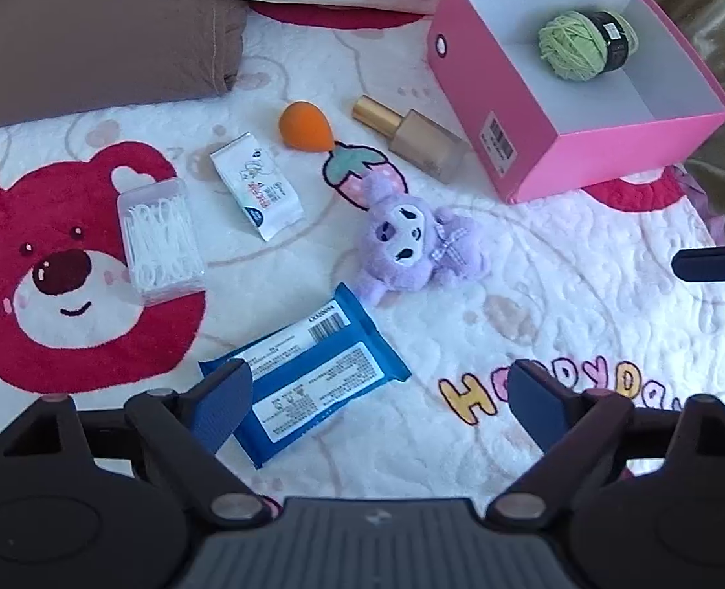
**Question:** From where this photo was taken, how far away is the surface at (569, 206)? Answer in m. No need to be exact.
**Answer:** 0.43 m

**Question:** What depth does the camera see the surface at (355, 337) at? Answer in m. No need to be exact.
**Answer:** 0.34 m

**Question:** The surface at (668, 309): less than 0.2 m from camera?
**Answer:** No

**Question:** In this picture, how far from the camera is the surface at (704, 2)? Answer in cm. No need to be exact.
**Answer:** 55 cm

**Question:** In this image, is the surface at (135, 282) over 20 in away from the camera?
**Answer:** No

